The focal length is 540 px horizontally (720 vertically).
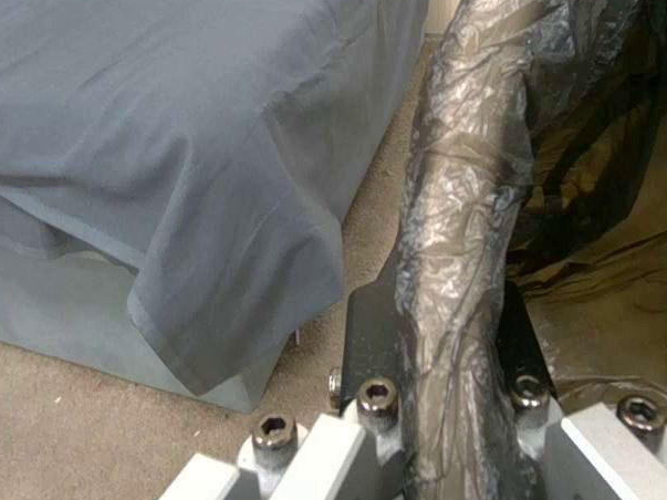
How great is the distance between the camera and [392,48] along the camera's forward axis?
0.69 m

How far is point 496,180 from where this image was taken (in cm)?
11.6

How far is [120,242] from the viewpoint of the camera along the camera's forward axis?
42.2cm

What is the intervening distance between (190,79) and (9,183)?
15.6 centimetres

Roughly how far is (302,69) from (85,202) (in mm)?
192

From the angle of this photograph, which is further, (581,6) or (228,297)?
(228,297)

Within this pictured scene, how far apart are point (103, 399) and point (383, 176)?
1.398ft

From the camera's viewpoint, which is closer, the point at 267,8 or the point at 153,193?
the point at 153,193

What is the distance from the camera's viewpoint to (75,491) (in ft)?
1.84

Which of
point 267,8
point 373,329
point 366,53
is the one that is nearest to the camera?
point 373,329

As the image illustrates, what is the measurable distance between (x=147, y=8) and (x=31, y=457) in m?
0.37

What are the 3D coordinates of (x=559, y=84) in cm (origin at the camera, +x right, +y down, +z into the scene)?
(5.6, -3.1, 13.0)

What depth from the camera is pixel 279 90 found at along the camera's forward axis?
17.62 inches

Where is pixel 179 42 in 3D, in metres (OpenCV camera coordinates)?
(-0.131, -0.133, 0.473)

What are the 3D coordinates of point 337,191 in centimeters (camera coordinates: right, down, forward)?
(0.6, -4.5, 56.0)

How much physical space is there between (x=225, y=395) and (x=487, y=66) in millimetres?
503

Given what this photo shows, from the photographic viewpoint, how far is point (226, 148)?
0.40 m

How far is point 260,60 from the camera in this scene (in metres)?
0.45

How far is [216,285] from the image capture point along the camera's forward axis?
1.354ft

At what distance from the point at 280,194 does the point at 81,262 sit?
22.0cm

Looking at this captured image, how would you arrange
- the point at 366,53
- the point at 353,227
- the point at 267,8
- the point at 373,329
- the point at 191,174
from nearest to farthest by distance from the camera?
the point at 373,329
the point at 191,174
the point at 267,8
the point at 366,53
the point at 353,227

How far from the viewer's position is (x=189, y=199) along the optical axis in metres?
0.39

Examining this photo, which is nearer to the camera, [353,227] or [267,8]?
[267,8]
